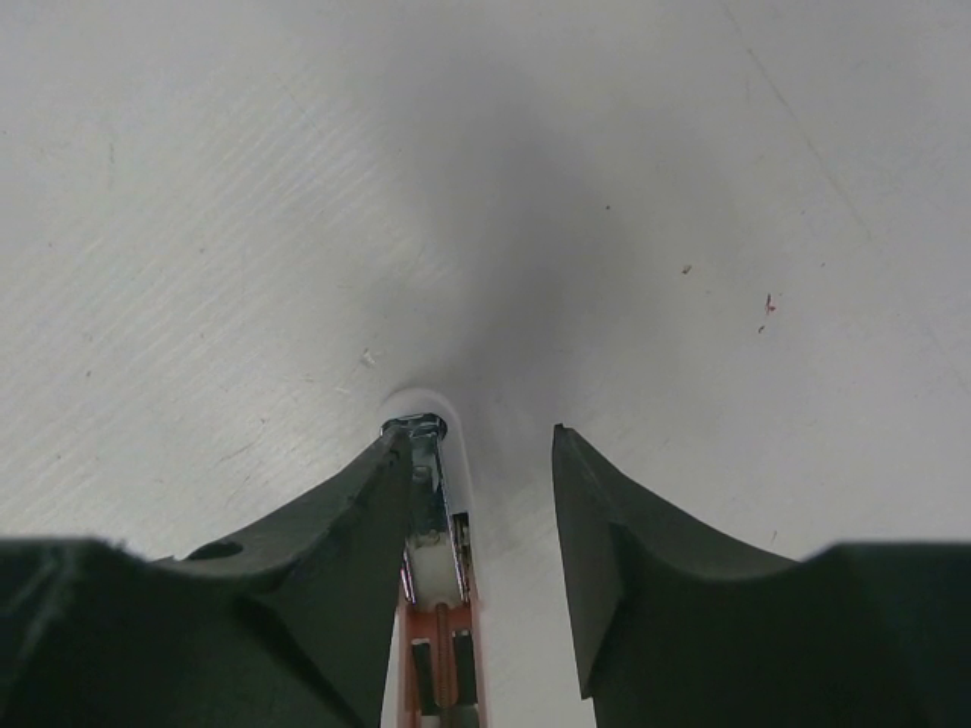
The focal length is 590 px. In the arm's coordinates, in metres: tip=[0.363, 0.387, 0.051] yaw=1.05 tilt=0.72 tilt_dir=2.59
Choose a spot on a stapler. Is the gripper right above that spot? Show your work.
Stapler: at (442, 508)
Where the gripper would land: (480, 410)
Error right in the image: about -0.011 m
Error up in the image: about -0.025 m
Image right, in the arm's axes = (cos(yaw), sin(yaw)) = (cos(1.05), sin(1.05)) = (0.498, 0.867)
Image up, in the arm's axes = (-sin(yaw), cos(yaw)) = (-0.867, 0.498)
Move = error right * image right + error up * image up = -0.011 * (0.498, 0.867) + (-0.025) * (-0.867, 0.498) = (0.016, -0.022) m
New position = tip + move = (0.363, 0.387) + (0.016, -0.022) = (0.379, 0.365) m
Length of the move = sqrt(0.016^2 + (-0.022)^2) = 0.027 m
Lined up (within 0.02 m)? 0.027 >= 0.02, so no
